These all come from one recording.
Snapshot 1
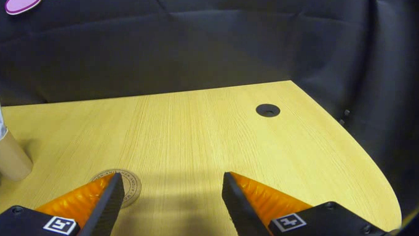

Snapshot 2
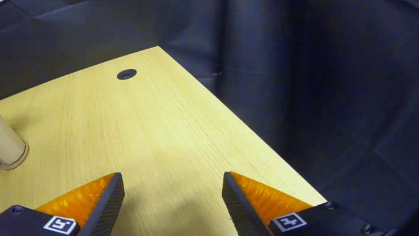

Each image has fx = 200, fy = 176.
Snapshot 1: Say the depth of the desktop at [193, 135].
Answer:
389 mm.
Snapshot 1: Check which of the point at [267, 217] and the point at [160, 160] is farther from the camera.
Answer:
The point at [160, 160].
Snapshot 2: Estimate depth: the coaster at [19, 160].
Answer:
243 mm.
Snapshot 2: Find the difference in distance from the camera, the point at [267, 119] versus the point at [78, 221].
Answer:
582 mm.
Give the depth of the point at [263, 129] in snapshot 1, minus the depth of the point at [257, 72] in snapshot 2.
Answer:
-179 mm.
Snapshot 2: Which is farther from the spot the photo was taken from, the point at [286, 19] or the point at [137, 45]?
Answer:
The point at [137, 45].
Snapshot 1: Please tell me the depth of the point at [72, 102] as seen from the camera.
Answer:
505 mm.
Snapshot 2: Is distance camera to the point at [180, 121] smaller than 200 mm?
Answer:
No.
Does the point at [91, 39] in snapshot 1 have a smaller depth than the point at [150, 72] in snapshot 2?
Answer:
Yes.
